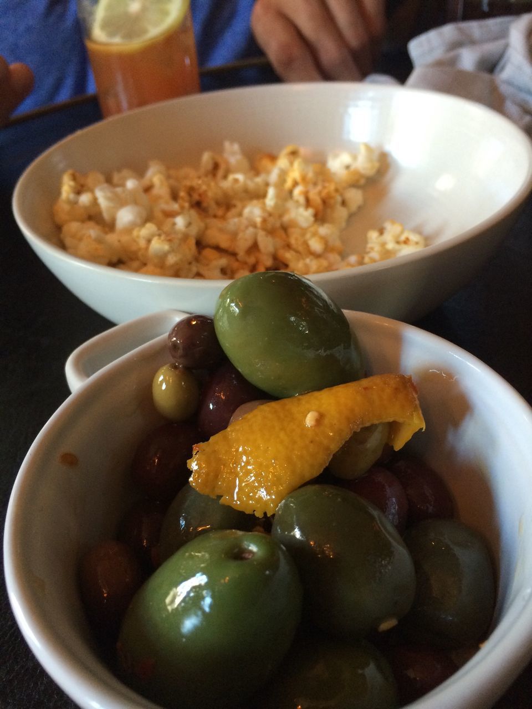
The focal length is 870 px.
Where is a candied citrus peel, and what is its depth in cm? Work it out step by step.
Location: (298, 440)
Edge pixels: (192, 485), (415, 389)
Size in the image = sqrt((415 - 192)^2 + (485 - 389)^2) = 243 px
Physical size ≈ 5.0 cm
Distance from the camera = focal length * physical size / size in the image = 870 * 5.0 / 243 = 17.9 cm
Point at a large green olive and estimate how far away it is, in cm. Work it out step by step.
Location: (346, 560)
Edge pixels: (298, 489), (388, 627)
Size in the image = sqrt((388 - 298)^2 + (627 - 489)^2) = 165 px
Physical size ≈ 3.0 cm
Distance from the camera = focal length * physical size / size in the image = 870 * 3.0 / 165 = 15.8 cm
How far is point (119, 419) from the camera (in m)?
0.199
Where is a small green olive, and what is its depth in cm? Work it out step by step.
Location: (175, 392)
Edge pixels: (168, 364), (182, 420)
Size in the image = sqrt((182 - 168)^2 + (420 - 364)^2) = 58 px
Physical size ≈ 1.3 cm
Distance from the camera = focal length * physical size / size in the image = 870 * 1.3 / 58 = 19.5 cm
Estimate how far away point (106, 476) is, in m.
0.195
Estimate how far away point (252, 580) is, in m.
0.149
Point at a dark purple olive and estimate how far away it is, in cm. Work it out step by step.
Location: (108, 584)
Edge pixels: (103, 637), (113, 540)
Size in the image = sqrt((113 - 103)^2 + (637 - 540)^2) = 98 px
Physical size ≈ 1.9 cm
Distance from the camera = focal length * physical size / size in the image = 870 * 1.9 / 98 = 16.9 cm
